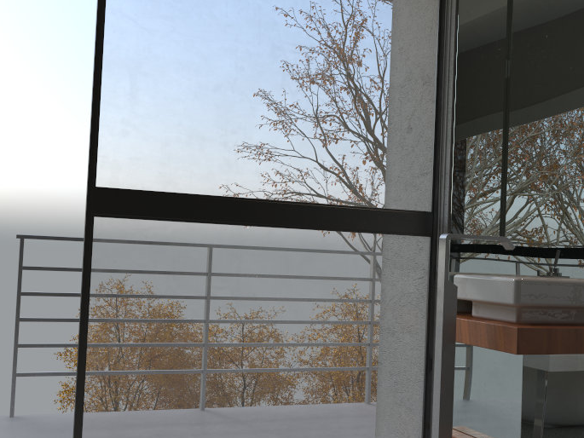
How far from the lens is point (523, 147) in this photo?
2.85m

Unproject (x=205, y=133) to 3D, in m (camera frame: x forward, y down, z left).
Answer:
(4.91, -0.55, 0.56)

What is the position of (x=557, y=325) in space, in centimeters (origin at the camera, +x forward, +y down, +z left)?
(244, 35, -87)

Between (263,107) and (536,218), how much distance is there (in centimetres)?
249

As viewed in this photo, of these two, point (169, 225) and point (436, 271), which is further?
point (169, 225)

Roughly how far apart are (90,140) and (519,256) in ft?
5.28

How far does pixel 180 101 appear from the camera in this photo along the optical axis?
4.96 metres

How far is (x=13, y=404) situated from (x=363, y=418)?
413 centimetres

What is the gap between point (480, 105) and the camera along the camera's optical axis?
280cm

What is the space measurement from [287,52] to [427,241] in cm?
241

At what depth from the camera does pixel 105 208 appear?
2374 mm

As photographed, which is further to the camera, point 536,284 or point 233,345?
point 233,345

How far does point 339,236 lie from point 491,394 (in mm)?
2394

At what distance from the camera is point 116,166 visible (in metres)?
4.87

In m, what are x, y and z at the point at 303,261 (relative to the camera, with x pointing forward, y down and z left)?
(4.66, 0.26, -0.07)

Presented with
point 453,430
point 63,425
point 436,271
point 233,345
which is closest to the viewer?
point 453,430

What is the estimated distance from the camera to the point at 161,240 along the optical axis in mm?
4768

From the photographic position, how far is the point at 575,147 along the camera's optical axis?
9.64 feet

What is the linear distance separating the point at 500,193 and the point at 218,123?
2.43 metres

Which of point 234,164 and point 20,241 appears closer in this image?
point 20,241

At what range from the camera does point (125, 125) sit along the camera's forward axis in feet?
15.9

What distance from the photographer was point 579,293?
2.44m

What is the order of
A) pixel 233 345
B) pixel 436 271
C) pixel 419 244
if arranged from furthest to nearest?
1. pixel 233 345
2. pixel 419 244
3. pixel 436 271
